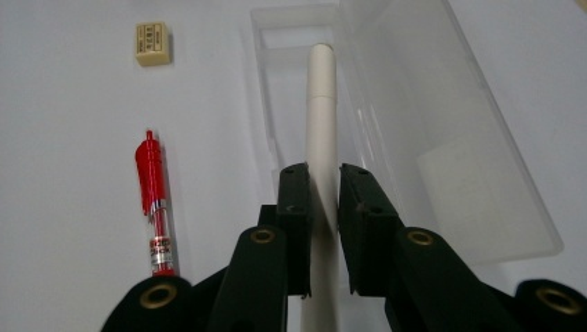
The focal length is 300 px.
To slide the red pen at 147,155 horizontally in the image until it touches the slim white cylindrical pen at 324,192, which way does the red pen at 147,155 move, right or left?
right
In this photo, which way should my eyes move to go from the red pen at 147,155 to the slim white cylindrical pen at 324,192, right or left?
right
